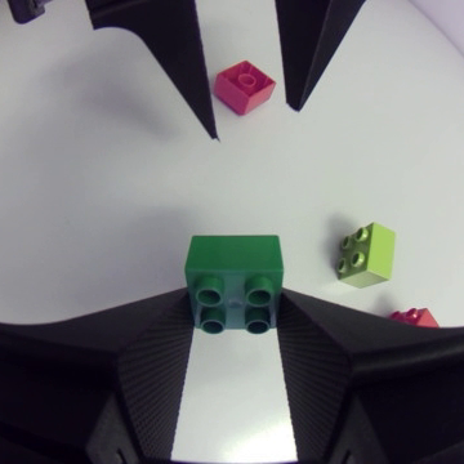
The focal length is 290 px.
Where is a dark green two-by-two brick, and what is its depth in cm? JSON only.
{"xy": [235, 280], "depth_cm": 10.0}
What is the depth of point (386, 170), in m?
0.223
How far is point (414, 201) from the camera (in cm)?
21.9
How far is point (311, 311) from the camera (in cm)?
7.2
